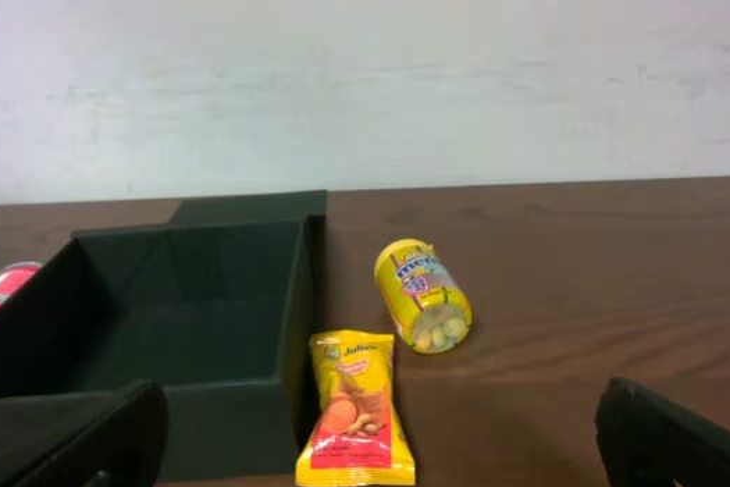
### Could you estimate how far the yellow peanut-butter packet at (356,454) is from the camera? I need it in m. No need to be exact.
0.25

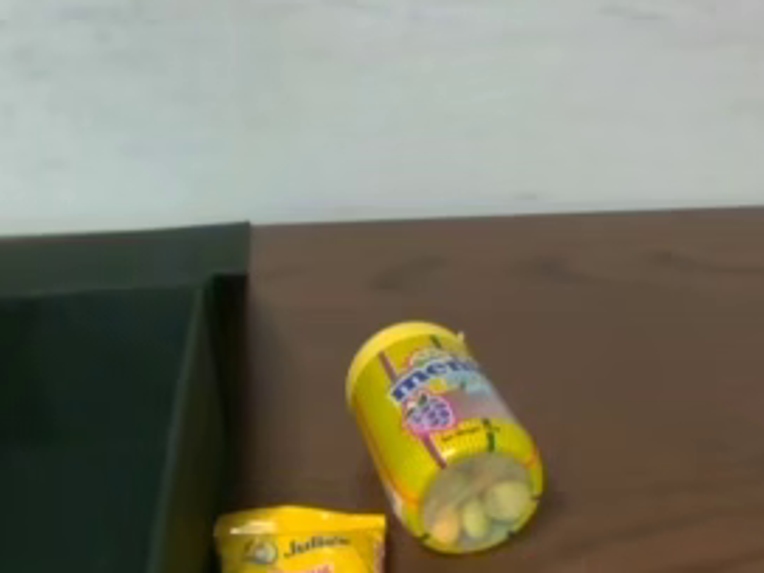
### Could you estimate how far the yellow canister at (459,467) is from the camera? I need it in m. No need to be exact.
0.31

